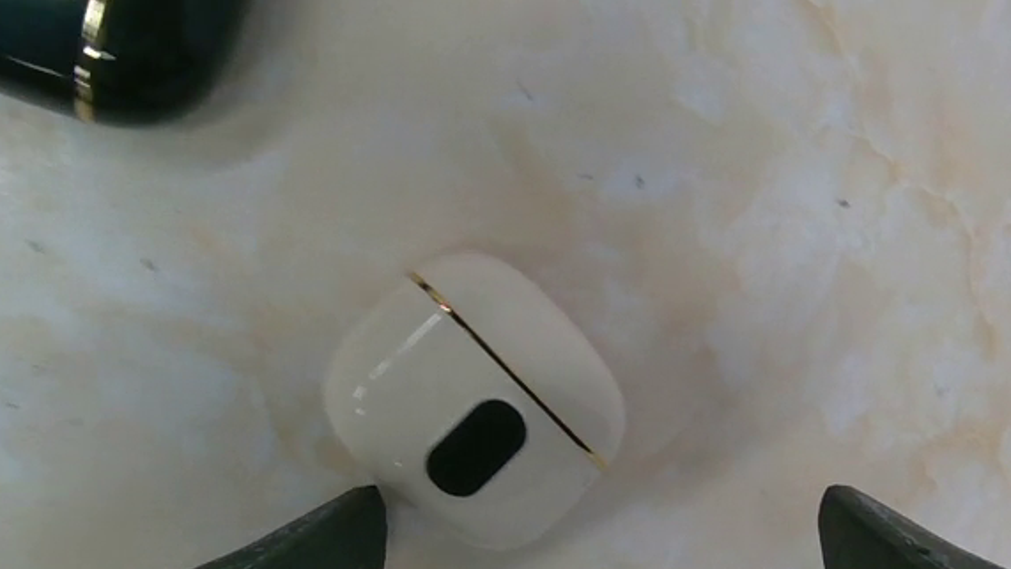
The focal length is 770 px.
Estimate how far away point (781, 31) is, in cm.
16.4
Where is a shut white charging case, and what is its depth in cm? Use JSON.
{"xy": [473, 399], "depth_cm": 13.5}
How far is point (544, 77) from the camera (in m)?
0.145
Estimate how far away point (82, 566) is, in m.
0.133
